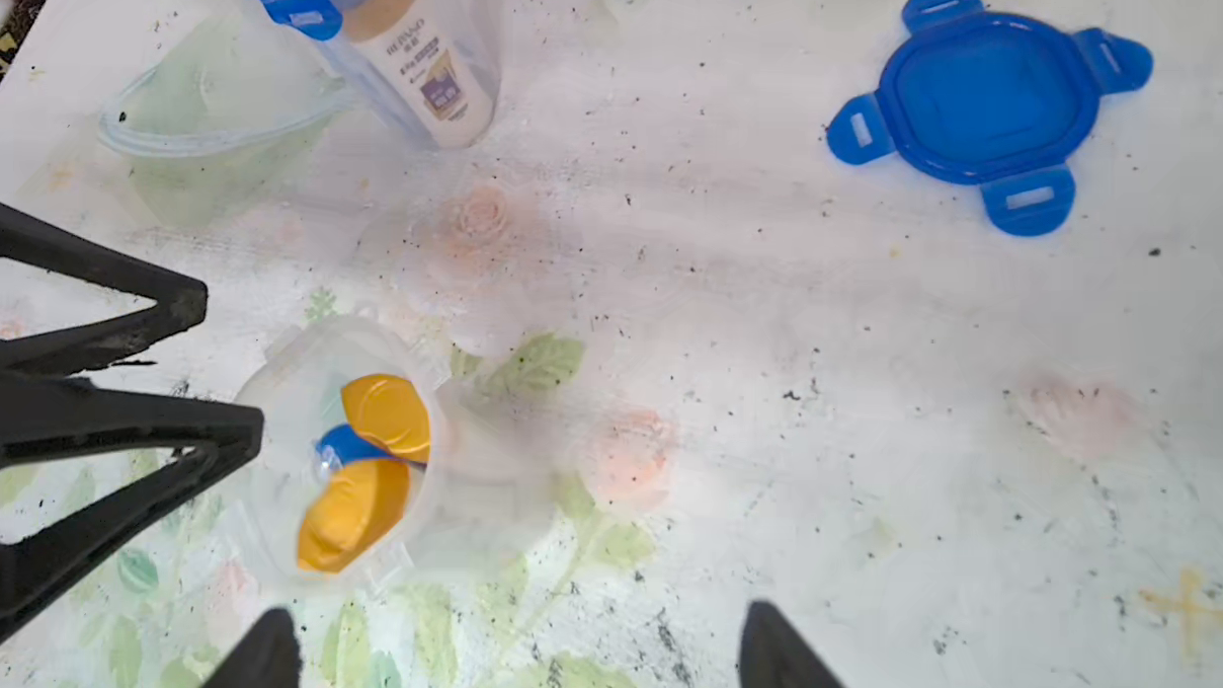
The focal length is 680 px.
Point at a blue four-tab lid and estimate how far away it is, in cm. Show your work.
Pixel: (988, 93)
Opposite edges: (953, 183), (1026, 17)
Apparent size = sqrt((1026 - 953)**2 + (183 - 17)**2) = 181 px
True size ~ 8.7 cm
Distance = focal length * true size / apparent size = 680 * 8.7 / 181 = 32.7 cm
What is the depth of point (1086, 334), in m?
0.275
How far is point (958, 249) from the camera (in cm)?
30.3
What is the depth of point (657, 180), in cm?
36.4
